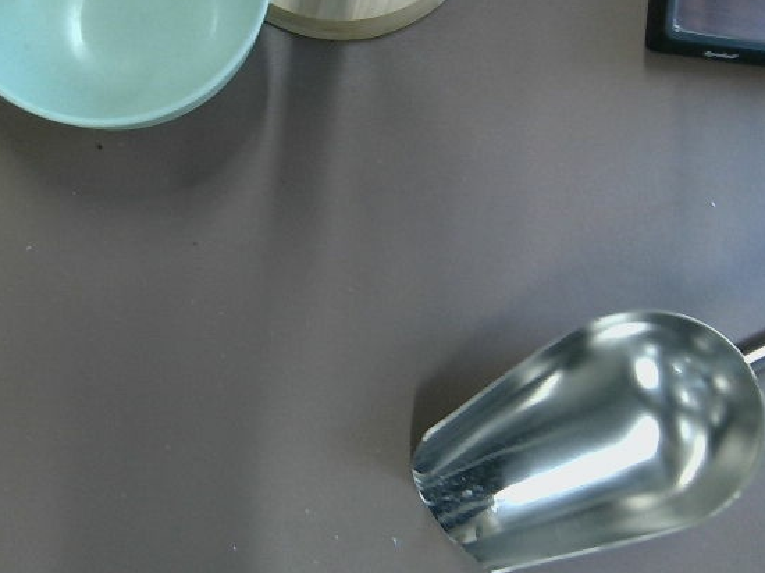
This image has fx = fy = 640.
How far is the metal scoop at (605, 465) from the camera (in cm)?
28.9
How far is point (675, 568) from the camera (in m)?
0.31
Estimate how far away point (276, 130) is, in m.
0.31
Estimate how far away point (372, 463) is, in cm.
30.6
